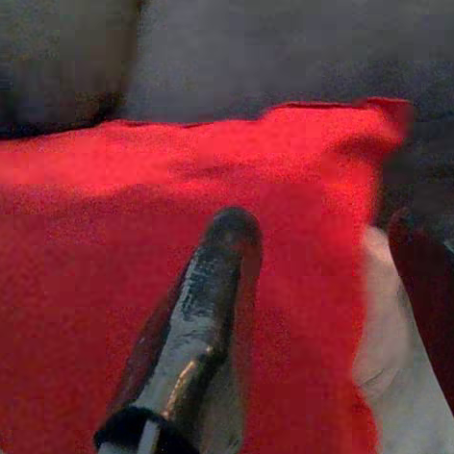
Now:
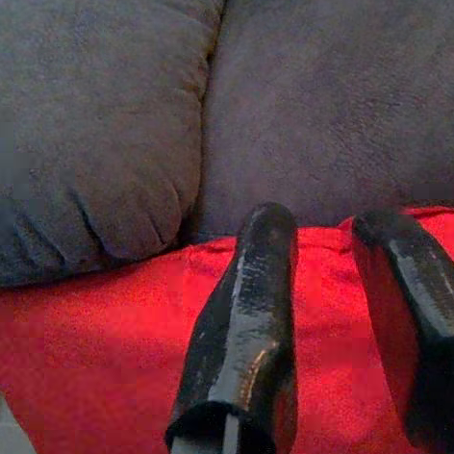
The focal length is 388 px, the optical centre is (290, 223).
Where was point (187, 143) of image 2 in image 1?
[120, 34]
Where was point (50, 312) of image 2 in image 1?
out of view
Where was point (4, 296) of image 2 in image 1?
out of view
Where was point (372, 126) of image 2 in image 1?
[285, 37]
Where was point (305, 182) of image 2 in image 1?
[222, 80]
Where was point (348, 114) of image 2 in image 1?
[268, 26]
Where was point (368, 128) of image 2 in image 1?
[282, 38]
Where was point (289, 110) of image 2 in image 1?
[219, 19]
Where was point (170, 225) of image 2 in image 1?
[91, 102]
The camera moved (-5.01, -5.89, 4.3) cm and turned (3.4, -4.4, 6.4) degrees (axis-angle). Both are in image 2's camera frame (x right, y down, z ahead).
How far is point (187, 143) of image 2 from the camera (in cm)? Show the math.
Same point in image 1: (120, 34)
Lens distortion: small
Corrected for the turn = (120, 34) rotated by (-3.4, 4.4, -6.4) degrees = (141, 84)
Shift in y = 84 - 143 = -59 px
Pixels from centre = 84 - 223 = -139 px
Depth = (focal length * move down - pixels from centre * move ahead) / shift = (388 * (-5.89) - (-139) * 4.3) / (-59) = (-2285.32 - (-597.7)) / (-59) = -1687.62 / (-59) = 28.6 cm
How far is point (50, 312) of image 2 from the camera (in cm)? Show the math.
Same point in image 1: out of view, so can't triangulate
Depth: about 22.9 cm
